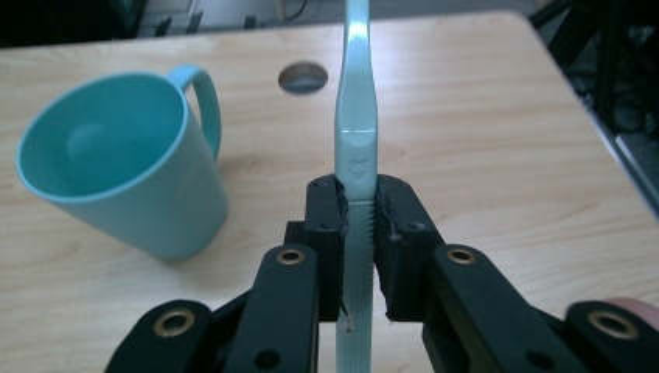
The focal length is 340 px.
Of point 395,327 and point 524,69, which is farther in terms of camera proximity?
point 524,69

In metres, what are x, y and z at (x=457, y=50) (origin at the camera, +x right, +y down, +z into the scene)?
(0.134, -0.141, 0.350)

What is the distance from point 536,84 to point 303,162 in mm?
235

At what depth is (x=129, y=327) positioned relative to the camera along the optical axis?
0.710 feet

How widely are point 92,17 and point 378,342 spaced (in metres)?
1.525

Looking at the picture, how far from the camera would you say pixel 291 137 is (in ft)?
0.970

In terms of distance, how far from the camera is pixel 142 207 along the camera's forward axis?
0.170 m

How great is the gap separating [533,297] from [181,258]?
239 mm

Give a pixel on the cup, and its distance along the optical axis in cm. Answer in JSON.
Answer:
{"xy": [123, 163], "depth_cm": 22.8}

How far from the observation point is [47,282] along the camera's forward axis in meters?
0.235

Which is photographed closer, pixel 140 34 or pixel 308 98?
pixel 308 98

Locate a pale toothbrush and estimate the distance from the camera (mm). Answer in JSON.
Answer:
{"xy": [356, 132], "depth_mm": 90}

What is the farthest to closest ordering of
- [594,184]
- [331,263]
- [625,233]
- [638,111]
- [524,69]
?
1. [638,111]
2. [524,69]
3. [594,184]
4. [625,233]
5. [331,263]

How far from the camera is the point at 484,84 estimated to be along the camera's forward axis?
0.322 meters

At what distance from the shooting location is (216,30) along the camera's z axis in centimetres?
150.5

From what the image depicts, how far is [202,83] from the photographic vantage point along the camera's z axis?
0.222m

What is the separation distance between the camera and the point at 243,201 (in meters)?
0.263

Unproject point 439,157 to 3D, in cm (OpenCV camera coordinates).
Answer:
(9.1, -2.3, 27.9)

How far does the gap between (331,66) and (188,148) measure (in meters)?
0.209
